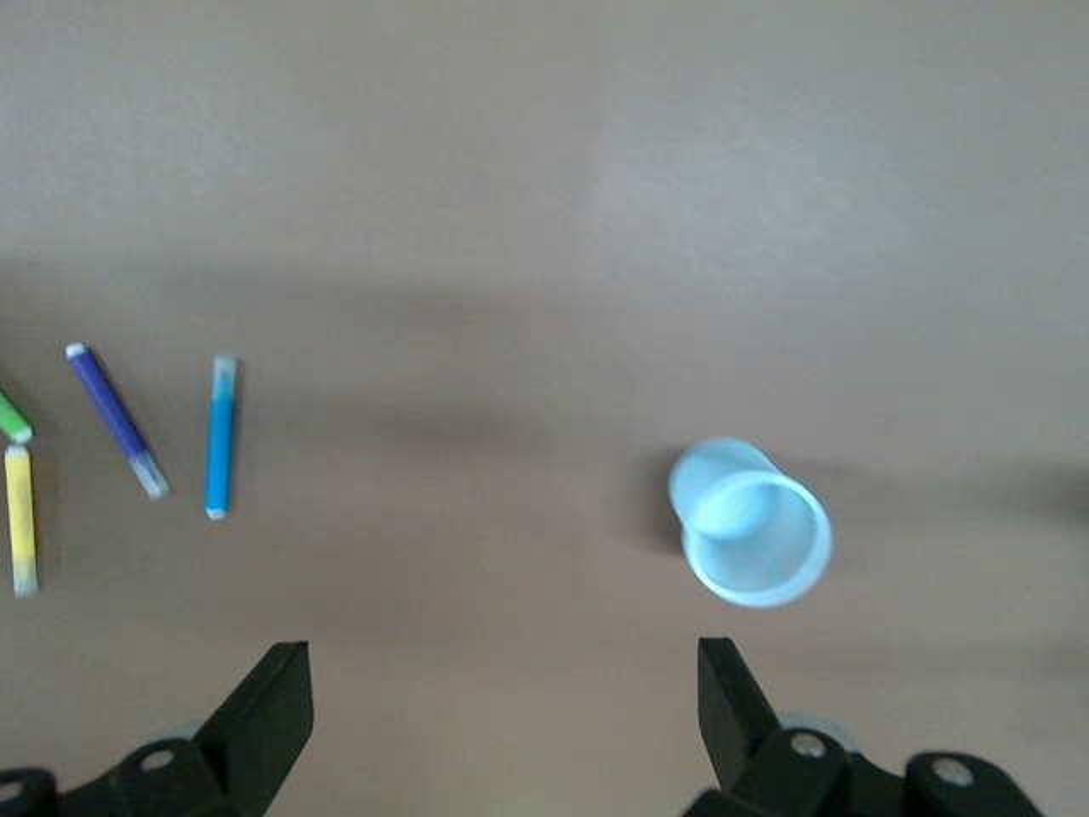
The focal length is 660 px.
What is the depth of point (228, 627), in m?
0.57
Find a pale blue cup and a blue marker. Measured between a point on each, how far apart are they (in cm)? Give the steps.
Pale blue cup: pixel (758, 531), depth ≈ 50.2 cm
Blue marker: pixel (80, 358), depth ≈ 50.7 cm
Offset in the image plane ≈ 54.0 cm
Depth offset = 50.7 − 50.2 = 0.5 cm
Straight-line distance = √(offset in the image plane² + depth offset²) = √(54.0² + 0.5²) = 54.0 cm
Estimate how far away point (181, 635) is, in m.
0.57
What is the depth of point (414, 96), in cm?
45.8
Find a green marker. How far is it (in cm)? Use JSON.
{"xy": [12, 424], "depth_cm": 52.3}
